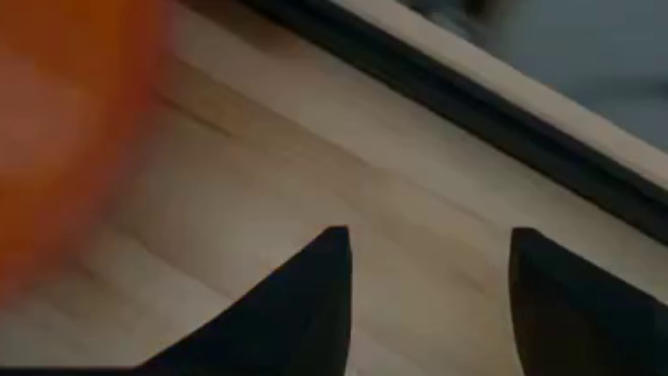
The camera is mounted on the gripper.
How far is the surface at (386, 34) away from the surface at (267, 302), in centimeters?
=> 23.1 centimeters or so.
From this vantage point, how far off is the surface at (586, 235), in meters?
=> It's about 0.283 meters away.
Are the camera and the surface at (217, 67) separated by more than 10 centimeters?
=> yep
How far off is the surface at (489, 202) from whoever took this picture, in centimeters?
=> Roughly 28.9 centimeters from the viewpoint.
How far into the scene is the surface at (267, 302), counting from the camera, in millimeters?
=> 74 millimeters, roughly.
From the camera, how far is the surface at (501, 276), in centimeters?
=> Maybe 28.5 centimeters.
